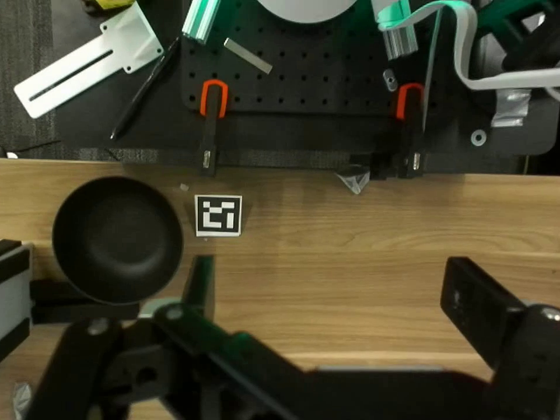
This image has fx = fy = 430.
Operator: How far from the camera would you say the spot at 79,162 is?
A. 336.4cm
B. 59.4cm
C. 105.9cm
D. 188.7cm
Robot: B.
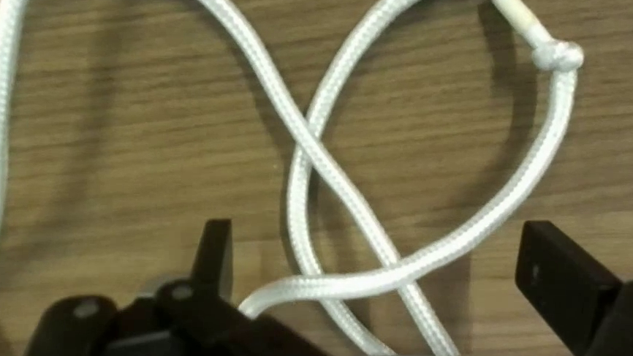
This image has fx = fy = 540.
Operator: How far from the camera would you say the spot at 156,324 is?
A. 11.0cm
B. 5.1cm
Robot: A.
